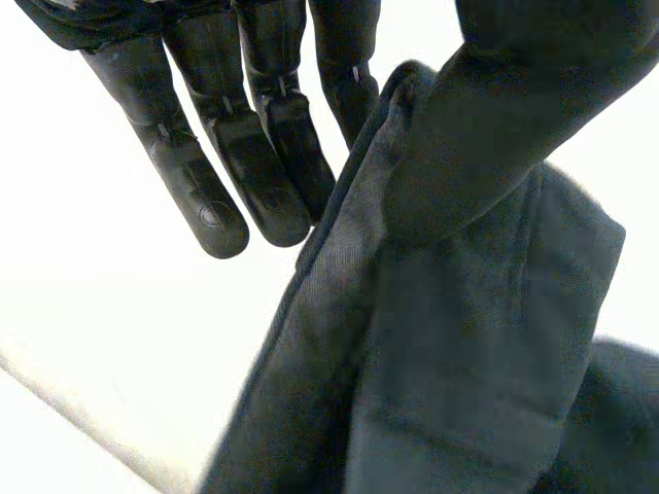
depth from camera for the surface at (227,385)
Give it in inches. A rough figure will do. Format: JSON
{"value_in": 17}

Estimate depth: the surface at (153,302). Give it in inches. A rough figure will do. Format: JSON
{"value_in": 17}

How far is the surface at (302,63) from where the picture was taken in inches? A rough figure will do. Format: JSON
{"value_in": 18}

Straight-line distance, the surface at (116,285) to the surface at (200,308) in inches? A rough figure will do. Format: JSON
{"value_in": 4}

How far away does the surface at (623,204) sit from the point where this was shot in inches? A rough figure will do. Format: JSON
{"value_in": 16}

